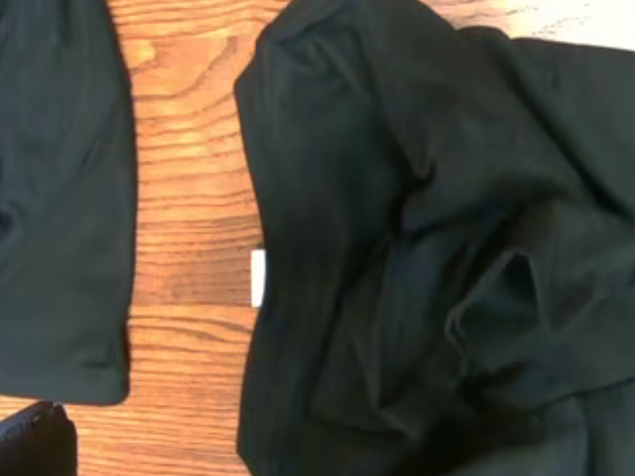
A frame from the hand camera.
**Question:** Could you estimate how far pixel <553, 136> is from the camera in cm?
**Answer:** 24.7 centimeters

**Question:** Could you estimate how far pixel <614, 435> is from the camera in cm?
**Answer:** 25.7 centimeters

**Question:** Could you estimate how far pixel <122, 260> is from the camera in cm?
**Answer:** 31.0 centimeters

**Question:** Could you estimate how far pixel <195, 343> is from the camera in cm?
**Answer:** 31.3 centimeters

